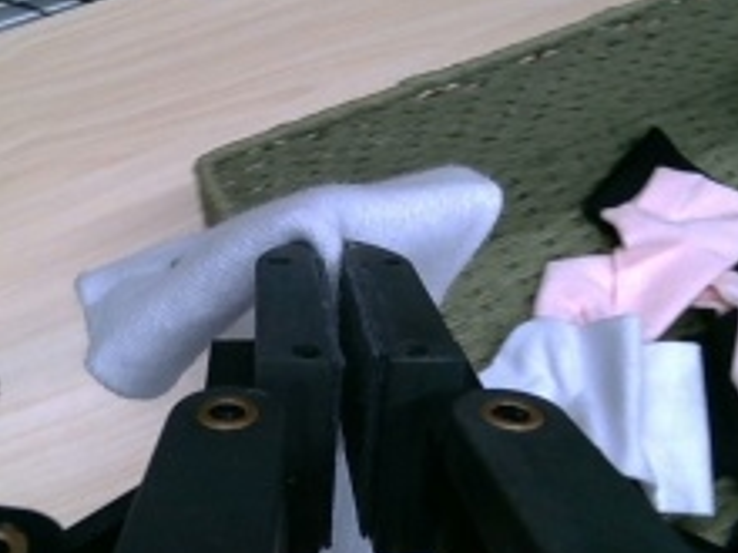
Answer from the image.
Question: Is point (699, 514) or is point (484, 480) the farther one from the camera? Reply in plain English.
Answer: Point (699, 514) is the more distant one.

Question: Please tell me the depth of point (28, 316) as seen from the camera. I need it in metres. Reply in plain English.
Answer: The camera is 0.370 meters from point (28, 316).

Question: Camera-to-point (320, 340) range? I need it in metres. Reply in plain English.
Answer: About 0.090 meters from the camera.

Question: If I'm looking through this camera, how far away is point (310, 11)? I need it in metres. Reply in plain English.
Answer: 0.478 meters, roughly.

